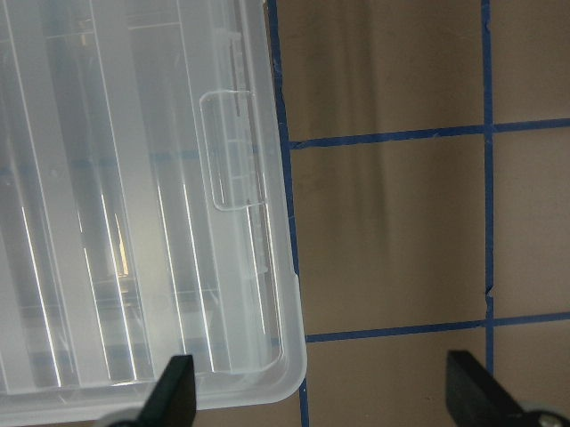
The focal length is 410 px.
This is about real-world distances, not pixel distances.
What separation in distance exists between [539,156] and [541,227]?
0.086 metres

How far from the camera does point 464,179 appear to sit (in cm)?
49.0

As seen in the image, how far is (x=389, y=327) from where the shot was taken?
51.7 cm

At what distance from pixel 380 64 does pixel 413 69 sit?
0.038m

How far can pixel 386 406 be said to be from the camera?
21.01 inches

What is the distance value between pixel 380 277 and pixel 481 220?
0.456 ft

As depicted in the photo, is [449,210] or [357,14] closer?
[357,14]

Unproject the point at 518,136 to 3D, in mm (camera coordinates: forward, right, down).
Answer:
(483, 271, -90)

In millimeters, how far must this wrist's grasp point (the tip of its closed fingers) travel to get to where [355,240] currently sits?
347

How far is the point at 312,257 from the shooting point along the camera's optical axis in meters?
0.501

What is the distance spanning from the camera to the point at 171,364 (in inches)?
5.49

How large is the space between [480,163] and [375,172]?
124 mm

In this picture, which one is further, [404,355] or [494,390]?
[404,355]

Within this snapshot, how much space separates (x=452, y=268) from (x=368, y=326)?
0.126 metres

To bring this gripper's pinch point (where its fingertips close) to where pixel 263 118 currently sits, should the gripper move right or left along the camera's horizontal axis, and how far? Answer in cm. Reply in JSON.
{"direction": "left", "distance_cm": 2.8}

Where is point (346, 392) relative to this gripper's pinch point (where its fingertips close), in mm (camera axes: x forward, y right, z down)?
(369, 65, 172)

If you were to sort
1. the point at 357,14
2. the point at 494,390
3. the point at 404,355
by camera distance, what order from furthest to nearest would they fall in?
the point at 404,355 → the point at 357,14 → the point at 494,390

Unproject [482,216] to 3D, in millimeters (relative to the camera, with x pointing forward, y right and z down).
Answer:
(497, 235, 4)

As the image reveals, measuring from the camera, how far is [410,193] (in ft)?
1.612

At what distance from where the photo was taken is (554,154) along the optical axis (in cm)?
48.7

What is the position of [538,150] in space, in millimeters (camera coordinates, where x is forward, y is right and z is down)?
(486, 296, -74)

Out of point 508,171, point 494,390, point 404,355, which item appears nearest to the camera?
point 494,390

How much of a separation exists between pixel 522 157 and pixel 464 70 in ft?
0.407

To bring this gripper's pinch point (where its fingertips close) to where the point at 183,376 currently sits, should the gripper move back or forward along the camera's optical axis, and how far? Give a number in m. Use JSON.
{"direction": "back", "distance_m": 0.028}

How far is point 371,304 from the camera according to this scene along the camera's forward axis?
0.511m

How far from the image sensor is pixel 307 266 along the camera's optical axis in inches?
19.78

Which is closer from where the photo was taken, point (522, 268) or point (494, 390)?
point (494, 390)
